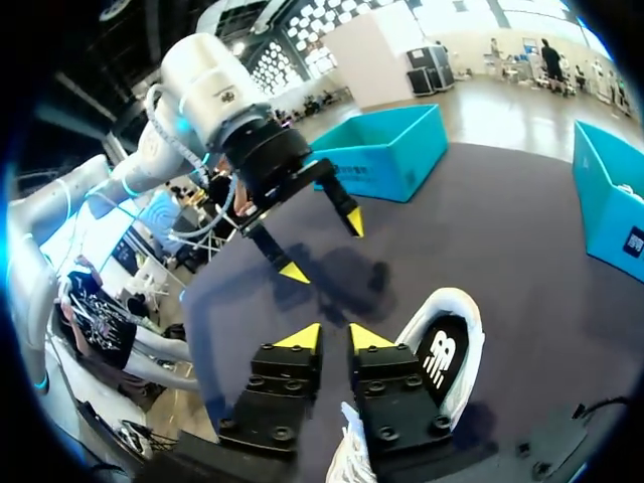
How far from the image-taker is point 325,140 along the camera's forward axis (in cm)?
67.2

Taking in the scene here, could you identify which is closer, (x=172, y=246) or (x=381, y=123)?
(x=381, y=123)

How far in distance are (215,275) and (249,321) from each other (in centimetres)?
31.6

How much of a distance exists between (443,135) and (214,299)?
0.829 meters

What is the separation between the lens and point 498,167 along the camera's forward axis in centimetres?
38.2

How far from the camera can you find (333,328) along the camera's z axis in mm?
324

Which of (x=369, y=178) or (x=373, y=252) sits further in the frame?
(x=369, y=178)

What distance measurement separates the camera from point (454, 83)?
13.166 feet

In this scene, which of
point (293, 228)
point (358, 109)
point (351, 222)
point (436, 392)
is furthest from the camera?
point (358, 109)

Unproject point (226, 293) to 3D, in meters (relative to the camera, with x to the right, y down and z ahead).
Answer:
(-0.309, 0.130, 0.532)

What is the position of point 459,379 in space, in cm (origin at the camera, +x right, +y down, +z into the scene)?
(11.7, 12.6, 14.7)

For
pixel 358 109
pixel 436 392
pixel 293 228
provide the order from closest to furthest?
pixel 436 392
pixel 293 228
pixel 358 109

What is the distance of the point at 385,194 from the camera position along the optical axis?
0.475 m

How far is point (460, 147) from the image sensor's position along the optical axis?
50.4cm

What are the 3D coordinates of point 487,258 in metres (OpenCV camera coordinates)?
(0.240, 0.017, 0.274)

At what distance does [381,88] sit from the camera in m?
4.384

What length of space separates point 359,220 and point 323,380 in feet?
0.770

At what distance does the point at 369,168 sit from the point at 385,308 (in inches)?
11.78

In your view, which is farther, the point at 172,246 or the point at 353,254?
the point at 172,246

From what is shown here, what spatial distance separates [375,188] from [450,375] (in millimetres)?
420

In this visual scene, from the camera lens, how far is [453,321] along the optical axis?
188 millimetres

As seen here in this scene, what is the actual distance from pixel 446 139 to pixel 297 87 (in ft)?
23.672

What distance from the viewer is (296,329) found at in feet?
1.157
